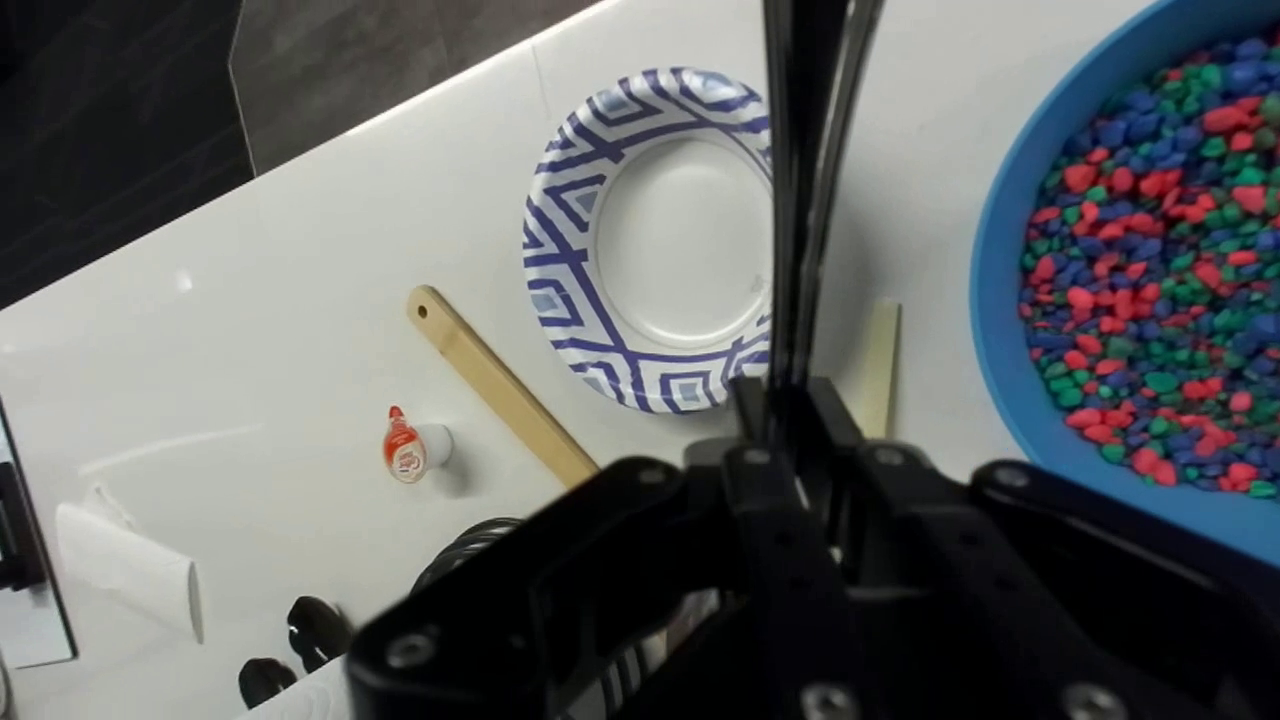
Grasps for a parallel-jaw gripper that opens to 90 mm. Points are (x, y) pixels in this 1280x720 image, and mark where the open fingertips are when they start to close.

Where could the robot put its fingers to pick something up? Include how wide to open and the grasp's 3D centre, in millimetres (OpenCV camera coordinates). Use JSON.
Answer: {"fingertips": [[400, 403], [460, 478]], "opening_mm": 64, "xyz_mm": [-132, 48, 452]}

